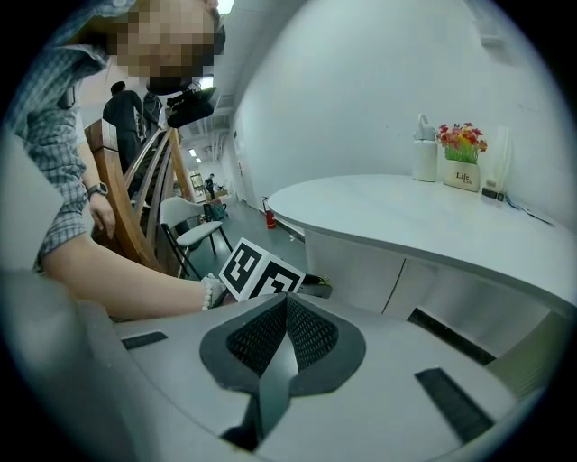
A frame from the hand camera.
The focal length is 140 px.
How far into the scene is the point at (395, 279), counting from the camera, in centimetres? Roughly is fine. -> ~21 centimetres
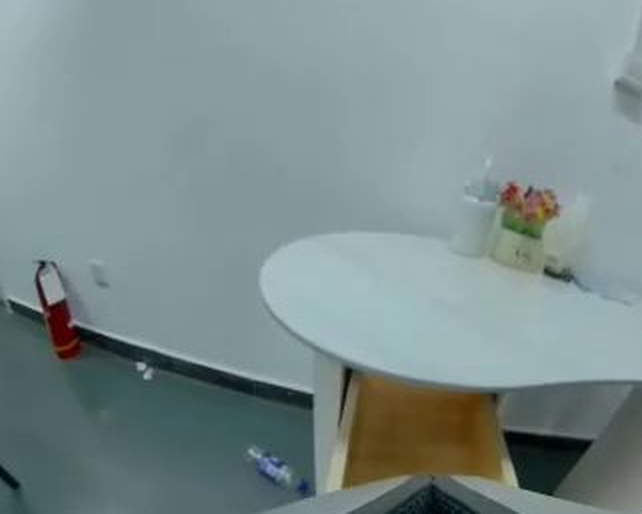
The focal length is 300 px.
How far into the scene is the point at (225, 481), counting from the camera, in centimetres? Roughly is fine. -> ~87 centimetres
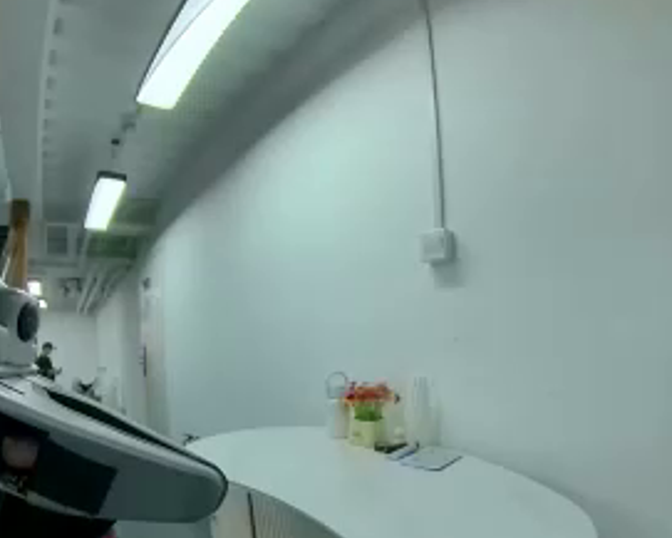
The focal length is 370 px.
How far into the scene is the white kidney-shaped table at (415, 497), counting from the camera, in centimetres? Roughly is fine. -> ~62 centimetres
